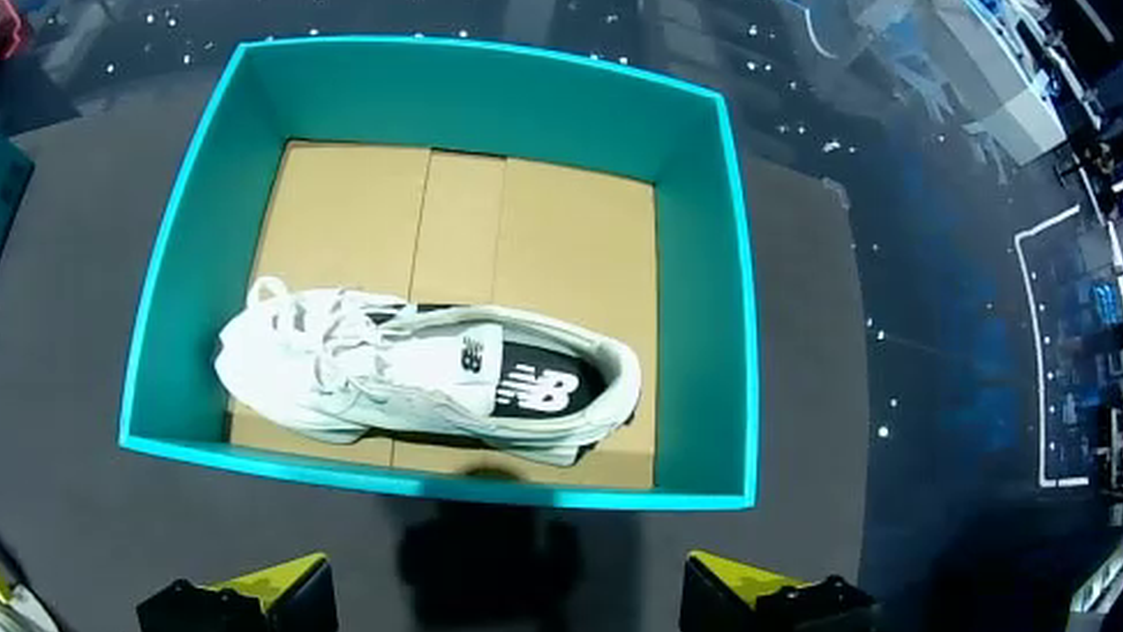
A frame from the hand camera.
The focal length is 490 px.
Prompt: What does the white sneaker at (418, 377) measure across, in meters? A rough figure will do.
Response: 0.08 m

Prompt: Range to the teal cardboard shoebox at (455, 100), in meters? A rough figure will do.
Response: 0.34 m

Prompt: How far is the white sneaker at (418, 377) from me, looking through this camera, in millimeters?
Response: 279 mm

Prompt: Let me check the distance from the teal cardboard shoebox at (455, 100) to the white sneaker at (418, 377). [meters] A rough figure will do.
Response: 0.23 m

